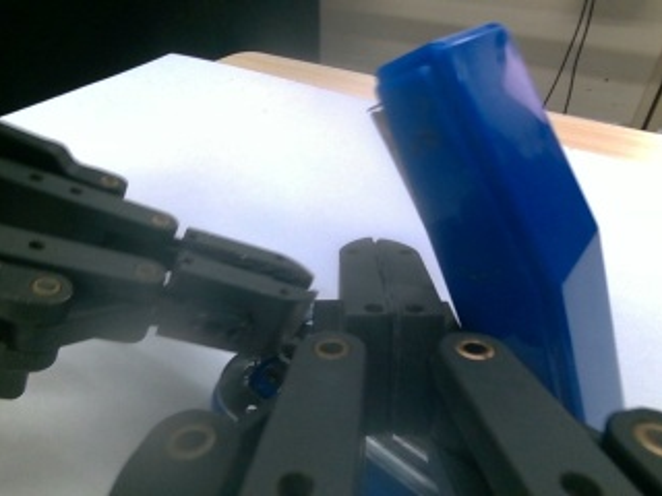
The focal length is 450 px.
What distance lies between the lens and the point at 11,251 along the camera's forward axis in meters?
0.095

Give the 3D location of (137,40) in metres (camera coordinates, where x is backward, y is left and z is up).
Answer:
(-0.786, 0.339, 0.365)

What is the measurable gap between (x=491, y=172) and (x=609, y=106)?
141.5 cm

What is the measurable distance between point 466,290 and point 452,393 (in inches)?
0.79

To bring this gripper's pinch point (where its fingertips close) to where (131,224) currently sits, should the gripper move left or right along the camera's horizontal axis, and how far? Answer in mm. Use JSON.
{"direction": "left", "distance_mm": 66}

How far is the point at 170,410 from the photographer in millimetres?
157

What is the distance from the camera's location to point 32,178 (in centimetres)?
12.4

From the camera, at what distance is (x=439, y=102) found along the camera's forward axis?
0.067 m

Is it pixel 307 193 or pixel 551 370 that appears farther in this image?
pixel 307 193

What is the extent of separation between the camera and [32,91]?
0.700m

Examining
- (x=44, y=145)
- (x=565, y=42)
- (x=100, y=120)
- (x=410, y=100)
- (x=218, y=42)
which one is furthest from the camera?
(x=565, y=42)

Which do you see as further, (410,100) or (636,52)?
(636,52)

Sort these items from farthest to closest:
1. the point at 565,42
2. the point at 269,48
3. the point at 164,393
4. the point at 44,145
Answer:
the point at 565,42 > the point at 269,48 > the point at 164,393 > the point at 44,145

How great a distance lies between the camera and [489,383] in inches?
2.37

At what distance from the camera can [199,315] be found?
11.8 cm

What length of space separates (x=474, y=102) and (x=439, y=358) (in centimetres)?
3.9

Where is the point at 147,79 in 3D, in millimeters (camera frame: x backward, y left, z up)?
(-418, 170, 157)

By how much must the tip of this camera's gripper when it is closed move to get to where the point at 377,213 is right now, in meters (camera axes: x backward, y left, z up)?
(-0.128, -0.015, 0.025)

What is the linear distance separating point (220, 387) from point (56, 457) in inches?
2.29

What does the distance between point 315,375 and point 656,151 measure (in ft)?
1.167

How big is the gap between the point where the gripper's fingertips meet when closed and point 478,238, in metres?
0.043

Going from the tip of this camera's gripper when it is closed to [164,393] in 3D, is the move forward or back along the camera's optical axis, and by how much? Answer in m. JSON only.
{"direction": "forward", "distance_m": 0.050}

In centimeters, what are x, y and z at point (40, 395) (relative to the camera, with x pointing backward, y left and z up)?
(-16.4, 10.6, -5.4)

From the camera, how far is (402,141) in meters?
0.072

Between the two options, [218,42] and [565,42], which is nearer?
[218,42]

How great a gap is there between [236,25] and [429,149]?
39.56 inches

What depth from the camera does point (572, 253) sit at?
7.3cm
